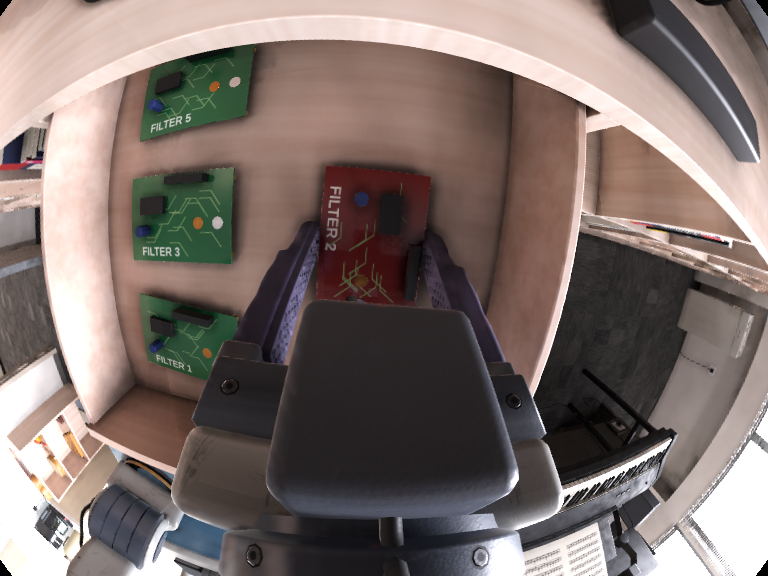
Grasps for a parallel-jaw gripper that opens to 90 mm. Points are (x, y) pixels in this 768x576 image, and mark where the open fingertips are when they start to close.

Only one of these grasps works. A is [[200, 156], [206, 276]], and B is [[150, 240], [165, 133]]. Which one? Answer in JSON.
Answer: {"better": "A", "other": "blocked"}

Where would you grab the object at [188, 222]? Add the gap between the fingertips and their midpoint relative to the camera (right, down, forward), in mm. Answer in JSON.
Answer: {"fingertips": [[181, 276], [182, 156]], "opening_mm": 82, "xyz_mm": [-137, -48, 152]}

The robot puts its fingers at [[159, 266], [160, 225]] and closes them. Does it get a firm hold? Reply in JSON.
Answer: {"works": false, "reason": "misses"}

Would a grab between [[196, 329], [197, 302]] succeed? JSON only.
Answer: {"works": true}

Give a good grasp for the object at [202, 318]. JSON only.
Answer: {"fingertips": [[193, 296], [195, 334]]}

